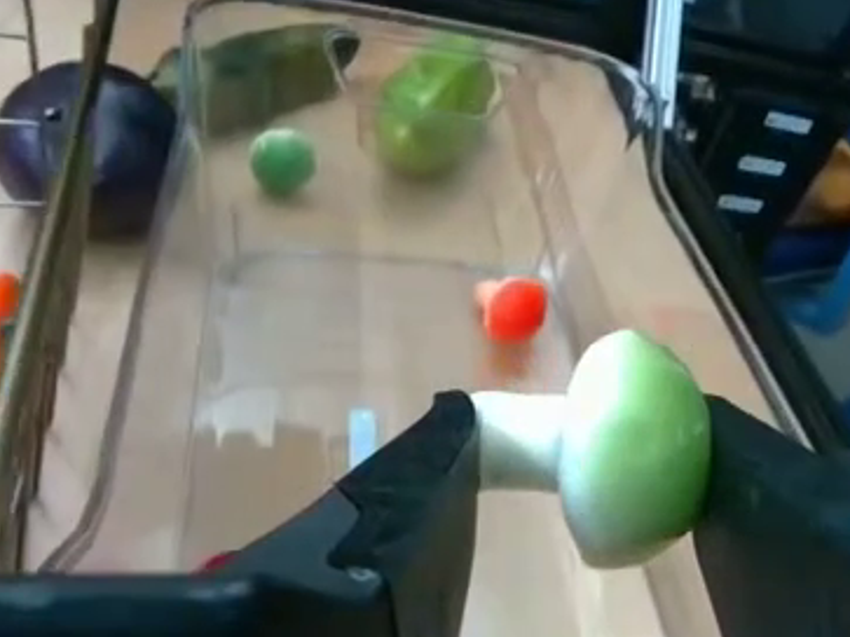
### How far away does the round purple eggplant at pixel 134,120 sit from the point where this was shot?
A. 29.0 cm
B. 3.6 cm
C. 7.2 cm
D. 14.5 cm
A

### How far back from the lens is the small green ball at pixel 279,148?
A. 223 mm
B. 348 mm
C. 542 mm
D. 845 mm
B

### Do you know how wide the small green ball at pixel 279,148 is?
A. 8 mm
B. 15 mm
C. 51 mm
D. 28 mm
D

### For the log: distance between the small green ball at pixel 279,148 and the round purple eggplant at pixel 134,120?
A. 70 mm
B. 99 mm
A

